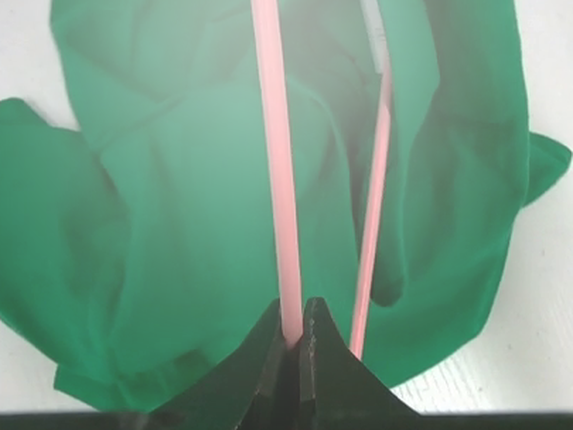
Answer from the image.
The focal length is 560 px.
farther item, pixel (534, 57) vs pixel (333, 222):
pixel (534, 57)
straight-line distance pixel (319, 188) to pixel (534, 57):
0.189 m
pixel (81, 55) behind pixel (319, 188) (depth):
0.079 m
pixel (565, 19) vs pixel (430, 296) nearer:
pixel (430, 296)
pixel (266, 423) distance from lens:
0.073 m
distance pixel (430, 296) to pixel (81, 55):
0.228 m
